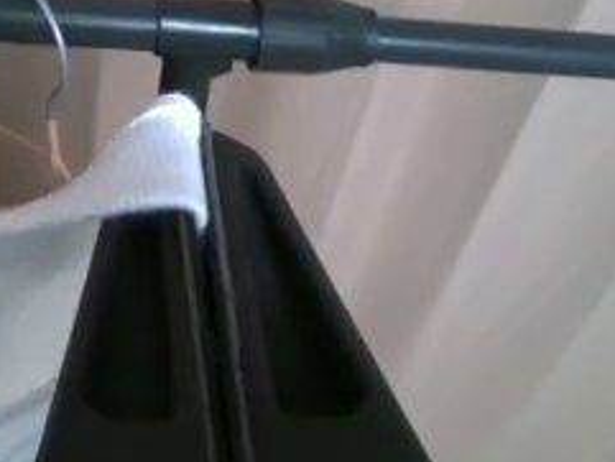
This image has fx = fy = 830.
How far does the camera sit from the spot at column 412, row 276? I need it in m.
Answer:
about 0.91 m
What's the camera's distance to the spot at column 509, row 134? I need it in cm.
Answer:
about 78 cm
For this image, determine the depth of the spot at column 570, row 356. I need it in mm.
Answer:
about 1032 mm
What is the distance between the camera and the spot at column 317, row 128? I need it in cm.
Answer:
about 76 cm
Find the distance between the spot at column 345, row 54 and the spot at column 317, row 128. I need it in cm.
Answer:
about 41 cm
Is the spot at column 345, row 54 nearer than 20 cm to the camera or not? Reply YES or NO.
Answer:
NO
